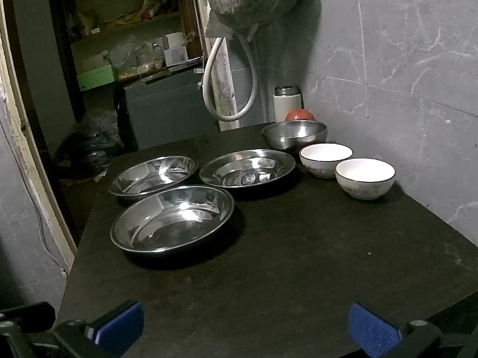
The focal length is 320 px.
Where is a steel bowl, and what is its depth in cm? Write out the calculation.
Pixel: (248, 168)
Edge pixels: (199, 177), (294, 161)
Apparent size = √((294 − 199)² + (177 − 161)²) = 96 px
Real size ≈ 16.2 cm
Distance = focal length × real size ÷ apparent size = 320 × 16.2 ÷ 96 = 54.0 cm
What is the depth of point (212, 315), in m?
0.295
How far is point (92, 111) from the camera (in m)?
1.954
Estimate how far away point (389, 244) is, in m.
0.348
